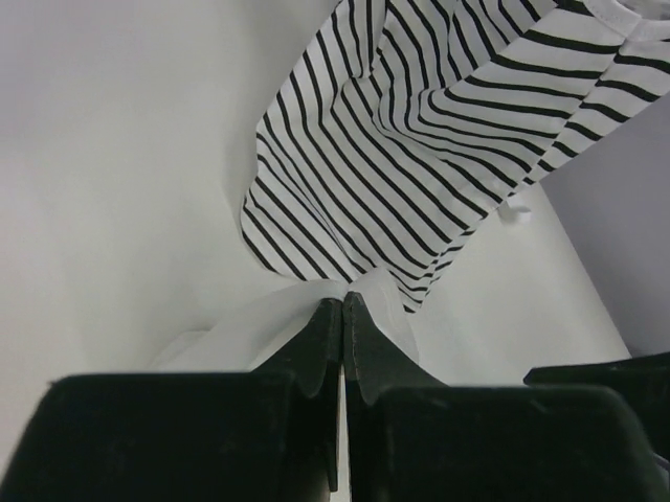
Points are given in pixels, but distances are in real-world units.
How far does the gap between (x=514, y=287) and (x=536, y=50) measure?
347 mm

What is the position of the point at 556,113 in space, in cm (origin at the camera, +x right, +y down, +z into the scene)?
(14.8, -9.5, 27.8)

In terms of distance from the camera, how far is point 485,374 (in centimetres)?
46.8

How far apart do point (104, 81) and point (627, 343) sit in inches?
29.29

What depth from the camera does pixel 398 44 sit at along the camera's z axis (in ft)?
1.338

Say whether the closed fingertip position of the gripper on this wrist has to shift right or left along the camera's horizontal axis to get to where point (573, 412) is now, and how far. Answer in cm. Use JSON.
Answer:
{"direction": "right", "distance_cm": 1.7}

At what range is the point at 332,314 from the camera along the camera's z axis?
0.119 m

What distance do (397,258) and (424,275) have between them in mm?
34

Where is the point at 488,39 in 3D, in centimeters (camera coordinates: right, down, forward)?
(12.4, -17.8, 33.9)

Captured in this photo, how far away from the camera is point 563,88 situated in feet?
0.851

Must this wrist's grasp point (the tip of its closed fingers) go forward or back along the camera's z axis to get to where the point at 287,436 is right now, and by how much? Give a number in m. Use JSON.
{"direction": "back", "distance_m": 0.110}

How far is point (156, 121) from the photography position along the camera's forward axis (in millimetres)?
416

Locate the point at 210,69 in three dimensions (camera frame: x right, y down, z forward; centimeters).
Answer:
(-14.6, -20.6, 45.9)

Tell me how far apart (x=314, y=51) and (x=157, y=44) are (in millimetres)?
190

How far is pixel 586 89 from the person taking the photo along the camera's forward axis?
10.05 inches

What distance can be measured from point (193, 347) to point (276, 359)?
29.6cm

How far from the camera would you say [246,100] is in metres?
0.464

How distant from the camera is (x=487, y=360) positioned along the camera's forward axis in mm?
476

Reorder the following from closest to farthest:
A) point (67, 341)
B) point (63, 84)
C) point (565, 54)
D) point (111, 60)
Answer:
1. point (565, 54)
2. point (67, 341)
3. point (63, 84)
4. point (111, 60)

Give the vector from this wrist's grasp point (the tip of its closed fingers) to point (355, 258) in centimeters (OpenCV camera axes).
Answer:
(1.5, -1.1, 28.9)

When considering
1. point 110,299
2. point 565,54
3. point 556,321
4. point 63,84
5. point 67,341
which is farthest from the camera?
point 556,321

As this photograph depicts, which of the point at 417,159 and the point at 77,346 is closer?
the point at 77,346

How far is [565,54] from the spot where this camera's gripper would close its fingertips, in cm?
21.0

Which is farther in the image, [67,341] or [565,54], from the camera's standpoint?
[67,341]

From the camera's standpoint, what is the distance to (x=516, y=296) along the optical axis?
525 mm

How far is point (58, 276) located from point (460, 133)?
356 mm

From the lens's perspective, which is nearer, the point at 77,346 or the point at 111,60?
the point at 77,346
